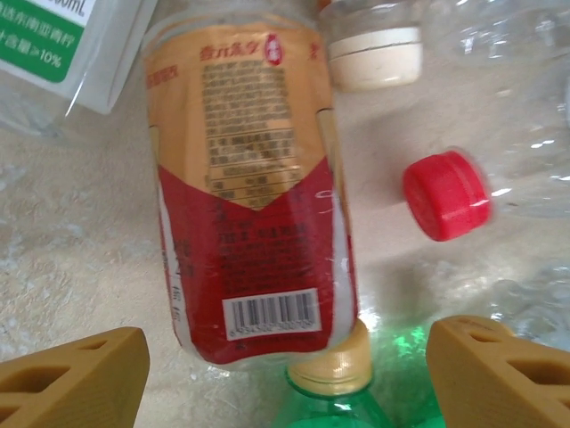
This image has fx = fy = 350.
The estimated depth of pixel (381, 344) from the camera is 16.3 cm.
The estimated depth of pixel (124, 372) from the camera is 8.2 cm.
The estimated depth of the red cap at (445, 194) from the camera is 11.9 cm.
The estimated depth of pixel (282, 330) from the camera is 9.2 cm.
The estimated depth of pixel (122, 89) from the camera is 13.6 cm.
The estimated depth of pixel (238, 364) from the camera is 9.4 cm.
